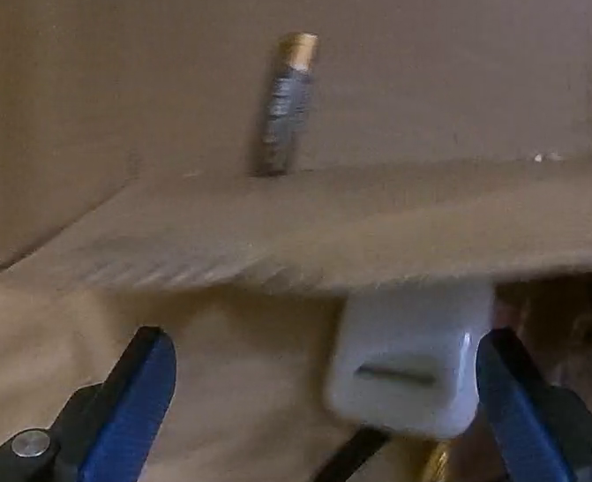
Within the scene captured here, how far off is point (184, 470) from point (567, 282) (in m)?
0.134

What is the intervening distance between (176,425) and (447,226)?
103 mm

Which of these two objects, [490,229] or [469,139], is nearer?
[490,229]

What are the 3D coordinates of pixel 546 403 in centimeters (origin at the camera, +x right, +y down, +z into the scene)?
(4.3, 2.9, 8.5)

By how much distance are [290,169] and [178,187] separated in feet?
0.119

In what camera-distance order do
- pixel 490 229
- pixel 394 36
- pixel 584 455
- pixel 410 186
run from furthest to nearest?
1. pixel 394 36
2. pixel 410 186
3. pixel 490 229
4. pixel 584 455

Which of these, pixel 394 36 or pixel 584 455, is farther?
pixel 394 36

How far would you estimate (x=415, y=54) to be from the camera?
6.48 inches

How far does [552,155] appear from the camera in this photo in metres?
0.173

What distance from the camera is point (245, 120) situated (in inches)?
6.51

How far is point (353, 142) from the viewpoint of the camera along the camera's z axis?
16.8cm

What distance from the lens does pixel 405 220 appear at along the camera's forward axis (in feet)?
0.345

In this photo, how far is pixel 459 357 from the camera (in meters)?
0.137

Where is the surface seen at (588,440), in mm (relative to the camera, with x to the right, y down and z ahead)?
(46, 33, 75)

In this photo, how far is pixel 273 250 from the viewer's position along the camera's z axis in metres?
0.086

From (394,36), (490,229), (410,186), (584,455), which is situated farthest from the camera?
(394,36)

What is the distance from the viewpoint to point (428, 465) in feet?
0.512

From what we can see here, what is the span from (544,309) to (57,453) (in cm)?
14.4

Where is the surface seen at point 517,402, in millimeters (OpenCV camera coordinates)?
(39, 30, 89)

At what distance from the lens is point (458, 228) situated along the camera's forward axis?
0.099m

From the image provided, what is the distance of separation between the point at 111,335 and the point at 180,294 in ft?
0.083

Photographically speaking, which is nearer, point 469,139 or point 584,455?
point 584,455
